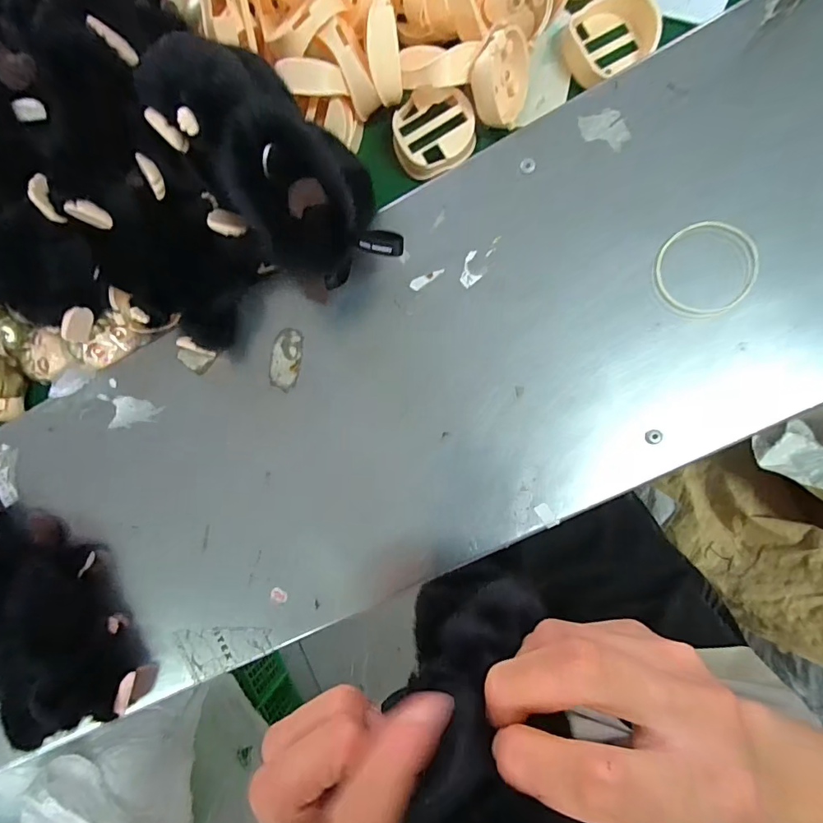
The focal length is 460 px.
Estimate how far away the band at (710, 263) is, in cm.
27.6
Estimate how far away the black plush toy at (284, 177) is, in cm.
26.5
